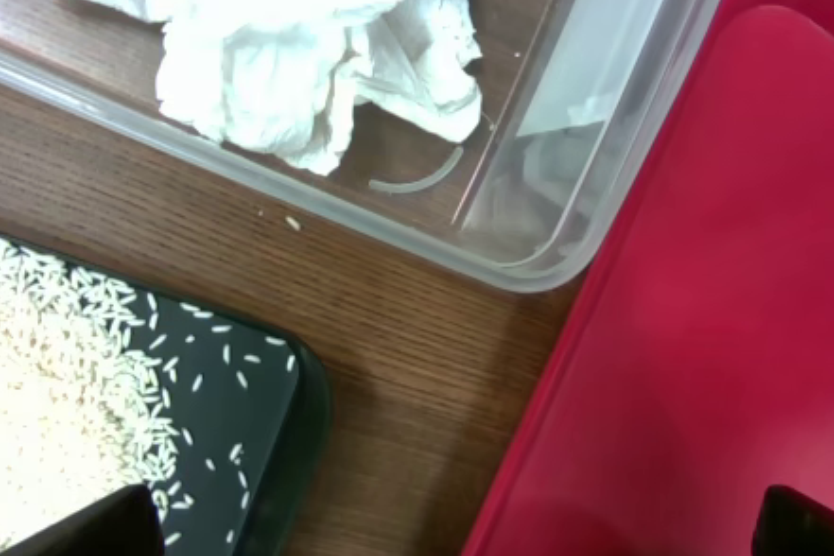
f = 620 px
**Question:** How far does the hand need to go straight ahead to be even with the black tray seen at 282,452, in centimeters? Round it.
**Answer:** 11 cm from the fingertips.

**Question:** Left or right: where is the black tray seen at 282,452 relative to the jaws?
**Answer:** I'd say left.

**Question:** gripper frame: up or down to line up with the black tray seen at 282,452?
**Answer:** It's down in the gripper's frame.

